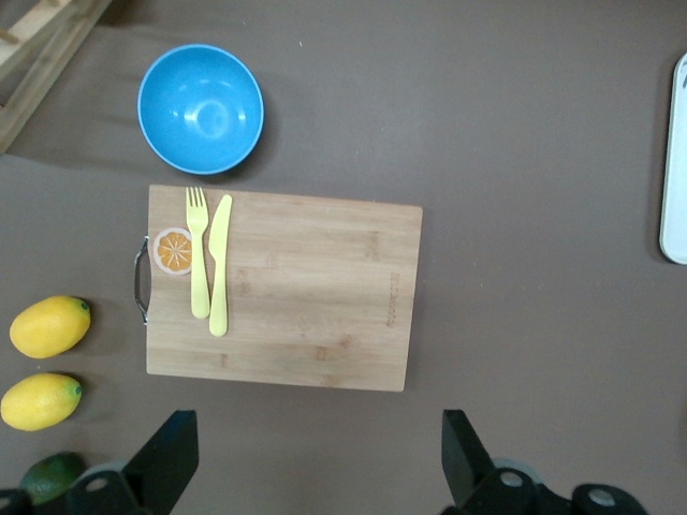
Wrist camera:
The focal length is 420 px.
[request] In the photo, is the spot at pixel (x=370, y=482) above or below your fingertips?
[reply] below
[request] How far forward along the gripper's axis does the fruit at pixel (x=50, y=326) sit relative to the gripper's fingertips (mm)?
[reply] 299 millimeters
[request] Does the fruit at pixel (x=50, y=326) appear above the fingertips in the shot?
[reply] yes
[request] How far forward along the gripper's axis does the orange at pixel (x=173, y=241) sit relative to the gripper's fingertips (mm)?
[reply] 338 millimeters
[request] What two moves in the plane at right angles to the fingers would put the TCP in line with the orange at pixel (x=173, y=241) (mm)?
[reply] left by 198 millimeters, up by 57 millimeters
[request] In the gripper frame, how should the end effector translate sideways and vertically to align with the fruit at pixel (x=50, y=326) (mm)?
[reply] left by 325 millimeters, down by 37 millimeters
